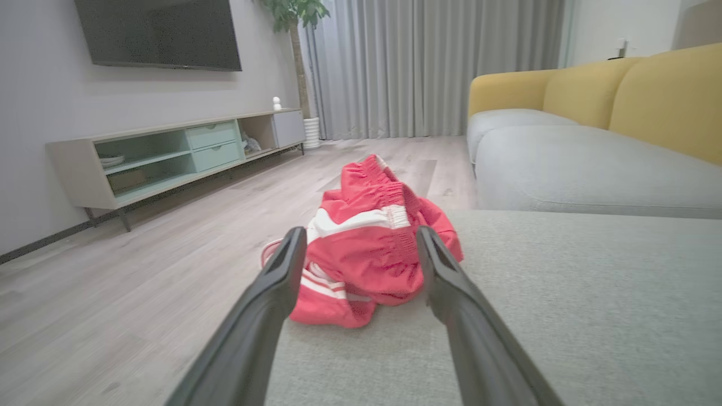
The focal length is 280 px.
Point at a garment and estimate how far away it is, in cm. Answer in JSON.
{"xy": [366, 248], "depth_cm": 24.2}
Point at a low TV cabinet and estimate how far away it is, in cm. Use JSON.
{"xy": [170, 153], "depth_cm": 177.0}
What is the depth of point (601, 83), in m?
1.406
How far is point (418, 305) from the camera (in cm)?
26.6
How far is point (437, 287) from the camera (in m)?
0.082
